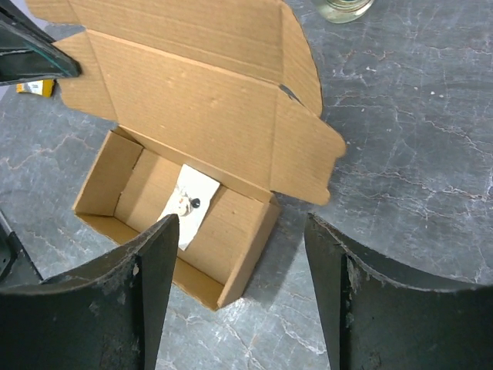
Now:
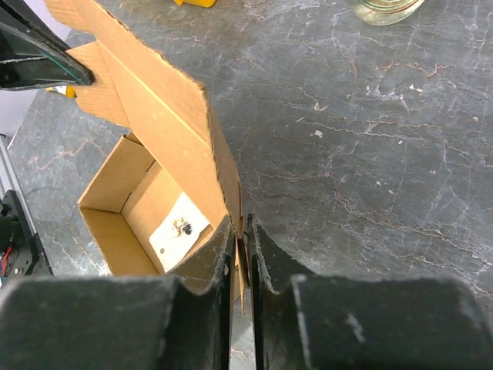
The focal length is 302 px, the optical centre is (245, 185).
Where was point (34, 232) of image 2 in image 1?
[9, 231]
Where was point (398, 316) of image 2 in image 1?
on the gripper
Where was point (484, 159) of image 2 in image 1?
[424, 117]
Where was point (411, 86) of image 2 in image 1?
[367, 68]
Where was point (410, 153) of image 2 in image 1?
[370, 117]
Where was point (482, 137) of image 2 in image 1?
[422, 101]
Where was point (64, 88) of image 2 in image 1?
[40, 87]
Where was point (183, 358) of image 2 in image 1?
on the gripper
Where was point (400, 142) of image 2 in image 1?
[362, 110]
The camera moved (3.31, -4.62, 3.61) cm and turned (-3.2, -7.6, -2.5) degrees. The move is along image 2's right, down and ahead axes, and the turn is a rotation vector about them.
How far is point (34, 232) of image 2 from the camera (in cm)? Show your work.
Match in image 1: (9, 231)
Lens distortion: small
With the camera's turn undone = (9, 231) rotated by (3.2, 7.6, 2.5) degrees = (68, 202)
Parallax in x = 68 - 34 = 34 px
Pixels from centre = 68 - 245 = -177 px
Depth = (focal length × move right - pixels from centre × move ahead) / parallax = (302 × 3.31 - (-177) × 3.61) / 34 = (999.62 - (-638.97)) / 34 = 1638.59 / 34 = 48.2 cm
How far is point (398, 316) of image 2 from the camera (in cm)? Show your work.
Match in image 1: it moves with the camera, so can't triangulate
Estimated depth ≈ 3.1 cm
